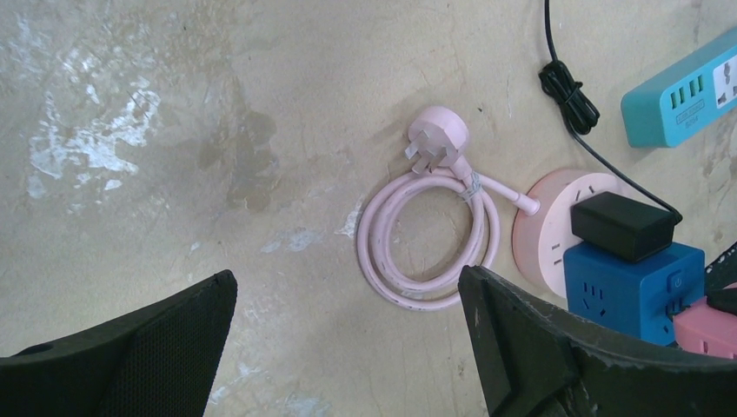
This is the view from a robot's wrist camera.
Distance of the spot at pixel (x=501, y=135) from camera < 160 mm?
No.
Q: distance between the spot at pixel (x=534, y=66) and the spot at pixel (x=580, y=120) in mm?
55
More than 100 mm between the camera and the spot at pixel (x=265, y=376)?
Yes.
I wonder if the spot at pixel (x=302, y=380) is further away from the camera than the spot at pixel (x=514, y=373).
Yes.
